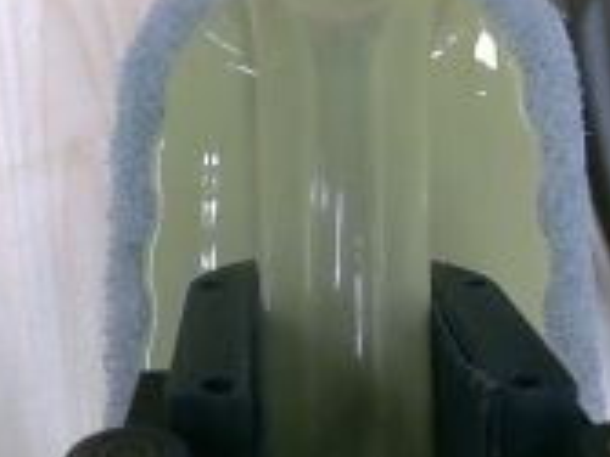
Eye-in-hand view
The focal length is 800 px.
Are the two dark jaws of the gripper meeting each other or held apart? The two jaws are held apart.
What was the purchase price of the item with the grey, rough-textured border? The photo cannot show that.
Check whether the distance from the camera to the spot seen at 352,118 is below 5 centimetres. No.
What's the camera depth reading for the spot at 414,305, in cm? 9.2 centimetres.
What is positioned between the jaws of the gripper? A translucent yellow-green plastic handle.
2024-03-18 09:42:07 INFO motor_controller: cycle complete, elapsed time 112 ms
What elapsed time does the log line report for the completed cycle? 112 ms
